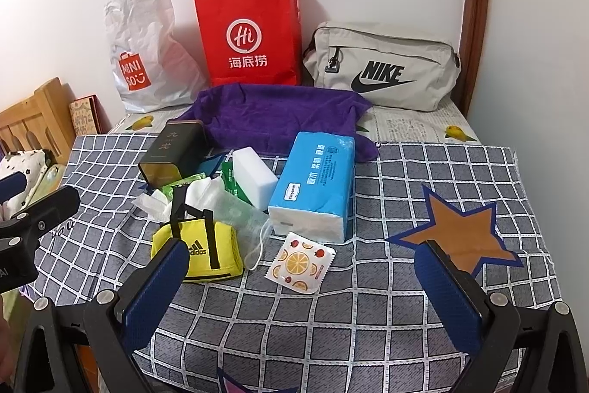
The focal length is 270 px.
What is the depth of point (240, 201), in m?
0.340
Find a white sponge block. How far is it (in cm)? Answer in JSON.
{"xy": [254, 177], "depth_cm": 33.4}
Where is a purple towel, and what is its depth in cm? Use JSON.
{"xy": [264, 118], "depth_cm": 54.1}
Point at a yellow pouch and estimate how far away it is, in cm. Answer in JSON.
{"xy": [213, 261], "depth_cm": 27.3}
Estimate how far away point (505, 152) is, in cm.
40.0
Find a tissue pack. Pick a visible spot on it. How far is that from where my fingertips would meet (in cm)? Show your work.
Where the fingertips would meet: pixel (304, 237), depth ≈ 12.9 cm
Tissue pack: pixel (309, 202), depth ≈ 29.9 cm
Ahead = object depth − fingertip depth = 29.9 − 12.9 = 17.0 cm
Right of the fingertips ≈ 0.7 cm
Down from the fingertips ≈ 0.7 cm
Distance = √(ahead² + right² + down²) = √(17.0² + 0.7² + 0.7²) = 17.0 cm
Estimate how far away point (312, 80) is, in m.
0.666
